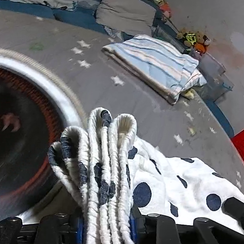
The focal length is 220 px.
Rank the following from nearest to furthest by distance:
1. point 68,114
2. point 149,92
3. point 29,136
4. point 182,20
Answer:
point 29,136
point 68,114
point 149,92
point 182,20

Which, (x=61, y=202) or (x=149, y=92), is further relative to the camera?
(x=149, y=92)

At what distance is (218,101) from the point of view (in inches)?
76.68

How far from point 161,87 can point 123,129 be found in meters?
0.361

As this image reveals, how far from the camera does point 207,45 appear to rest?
6.721 ft

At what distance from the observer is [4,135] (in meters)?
0.212

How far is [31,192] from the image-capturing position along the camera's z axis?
0.612 ft

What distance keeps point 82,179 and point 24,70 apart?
0.250m

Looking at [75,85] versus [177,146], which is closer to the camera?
[75,85]

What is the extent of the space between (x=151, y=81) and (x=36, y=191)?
1.180 ft

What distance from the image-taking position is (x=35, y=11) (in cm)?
132.1

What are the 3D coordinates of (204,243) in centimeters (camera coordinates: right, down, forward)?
(3.3, 4.6, 7.2)

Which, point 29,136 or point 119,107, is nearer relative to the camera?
point 29,136

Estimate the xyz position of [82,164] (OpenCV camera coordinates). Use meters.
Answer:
(-0.021, 0.023, 0.119)

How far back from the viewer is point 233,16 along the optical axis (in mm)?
1820

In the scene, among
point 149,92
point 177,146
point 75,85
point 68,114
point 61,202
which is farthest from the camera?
point 149,92

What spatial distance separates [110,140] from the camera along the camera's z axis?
0.420 ft

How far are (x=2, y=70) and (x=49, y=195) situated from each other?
0.196m

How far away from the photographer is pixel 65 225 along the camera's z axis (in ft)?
0.310

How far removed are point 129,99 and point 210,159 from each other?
20.5 centimetres

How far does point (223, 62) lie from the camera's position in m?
1.923

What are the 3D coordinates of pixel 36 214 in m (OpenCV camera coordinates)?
(-0.075, 0.081, 0.174)

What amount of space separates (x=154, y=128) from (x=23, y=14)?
388 mm
